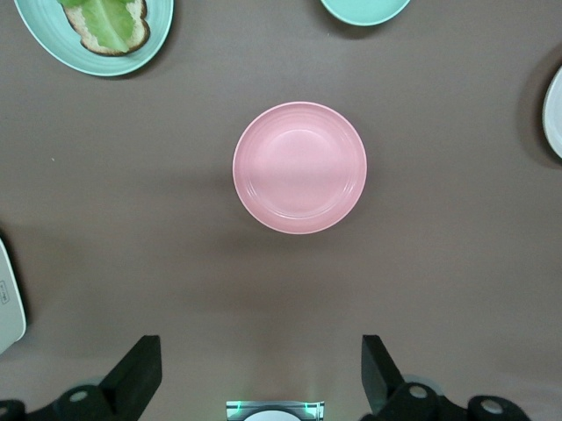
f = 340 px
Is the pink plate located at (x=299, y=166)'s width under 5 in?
nope
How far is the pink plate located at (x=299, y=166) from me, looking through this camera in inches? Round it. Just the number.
21
